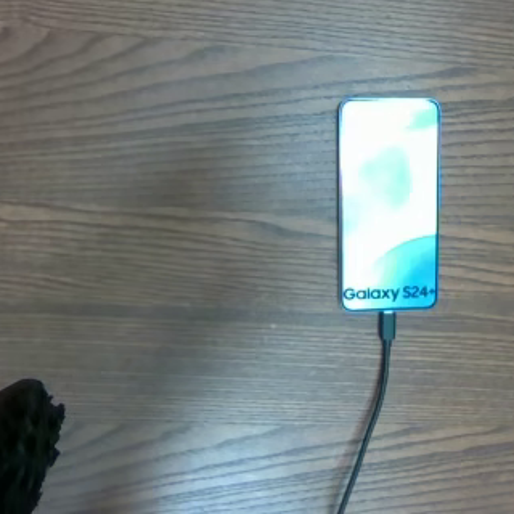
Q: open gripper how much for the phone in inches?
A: approx. 2.9 inches
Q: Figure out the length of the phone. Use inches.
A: approx. 6.2 inches
